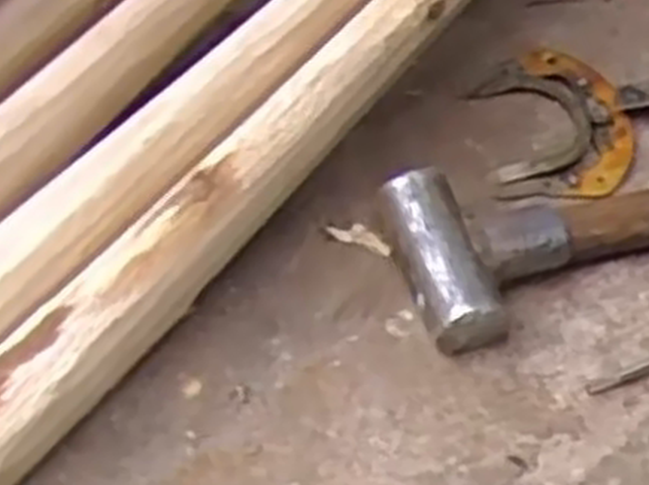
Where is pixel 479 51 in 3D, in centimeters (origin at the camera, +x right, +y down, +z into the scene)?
(9.5, -11.6, 65.9)

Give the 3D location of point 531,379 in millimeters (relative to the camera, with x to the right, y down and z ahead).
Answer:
(104, 69, 536)

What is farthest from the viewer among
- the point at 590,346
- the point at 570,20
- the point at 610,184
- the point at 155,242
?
the point at 570,20

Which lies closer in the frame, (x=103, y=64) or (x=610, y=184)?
(x=103, y=64)

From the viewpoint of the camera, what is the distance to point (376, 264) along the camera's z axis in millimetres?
568

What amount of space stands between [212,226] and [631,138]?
0.26 m

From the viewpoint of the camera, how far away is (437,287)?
519 mm

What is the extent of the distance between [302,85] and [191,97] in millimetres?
56

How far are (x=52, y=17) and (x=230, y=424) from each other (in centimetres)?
23.8

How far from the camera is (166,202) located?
1.672ft

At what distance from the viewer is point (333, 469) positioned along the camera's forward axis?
1.655 ft

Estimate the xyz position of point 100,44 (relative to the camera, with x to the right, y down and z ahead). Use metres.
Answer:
(-0.114, -0.101, 0.548)

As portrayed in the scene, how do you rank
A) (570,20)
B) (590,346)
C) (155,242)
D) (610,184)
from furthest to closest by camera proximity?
(570,20) → (610,184) → (590,346) → (155,242)

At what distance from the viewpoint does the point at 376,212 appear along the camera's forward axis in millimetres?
565

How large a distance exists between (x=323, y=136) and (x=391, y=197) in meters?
0.05

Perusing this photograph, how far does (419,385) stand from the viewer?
1.740ft

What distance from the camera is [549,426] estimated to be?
52.1cm

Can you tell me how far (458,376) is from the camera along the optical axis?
21.02 inches

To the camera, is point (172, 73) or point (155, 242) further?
point (172, 73)

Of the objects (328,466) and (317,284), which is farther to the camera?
(317,284)

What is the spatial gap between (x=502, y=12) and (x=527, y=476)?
31.1 cm

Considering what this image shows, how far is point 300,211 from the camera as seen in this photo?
58.3 cm

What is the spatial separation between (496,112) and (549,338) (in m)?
0.15
